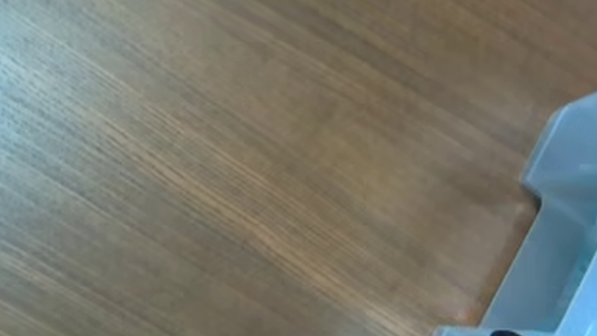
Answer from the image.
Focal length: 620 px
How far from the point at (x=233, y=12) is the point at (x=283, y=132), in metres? 0.079 metres or so.
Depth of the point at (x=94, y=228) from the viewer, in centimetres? About 33.6 centimetres from the camera.
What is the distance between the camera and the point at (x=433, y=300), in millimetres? That's 390 millimetres.
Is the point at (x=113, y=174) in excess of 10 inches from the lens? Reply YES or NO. YES.
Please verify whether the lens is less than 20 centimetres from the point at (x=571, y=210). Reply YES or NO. NO.
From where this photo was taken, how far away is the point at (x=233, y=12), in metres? Around 0.375 metres.
